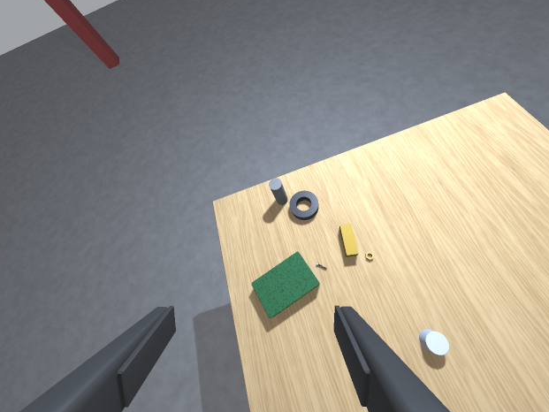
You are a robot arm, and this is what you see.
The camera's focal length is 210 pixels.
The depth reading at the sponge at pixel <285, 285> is 38 centimeters.
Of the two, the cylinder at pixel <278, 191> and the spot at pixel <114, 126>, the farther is the spot at pixel <114, 126>.
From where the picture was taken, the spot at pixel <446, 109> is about 132 centimeters away.
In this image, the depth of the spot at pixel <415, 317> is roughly 34 centimeters.
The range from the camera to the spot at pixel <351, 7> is 190 centimeters.
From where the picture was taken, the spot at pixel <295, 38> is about 190 centimeters away.
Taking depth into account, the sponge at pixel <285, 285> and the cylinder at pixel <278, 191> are 17 centimeters apart.
